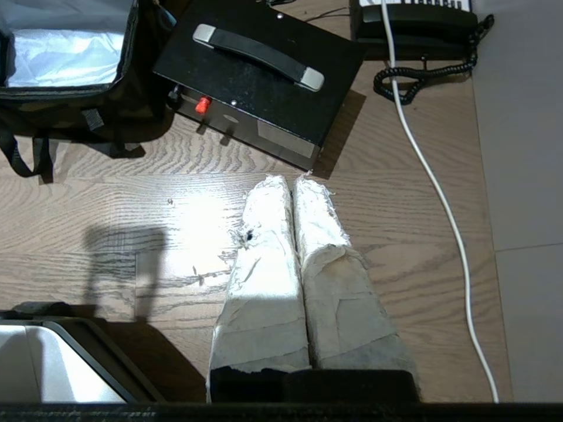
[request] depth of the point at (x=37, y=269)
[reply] I'd estimate 0.628 m.
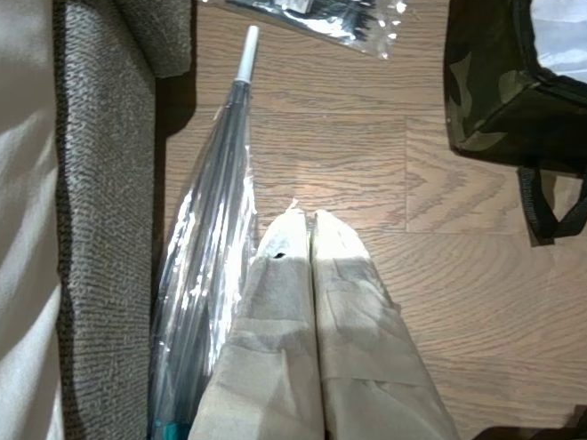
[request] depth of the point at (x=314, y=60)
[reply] I'd estimate 0.681 m.
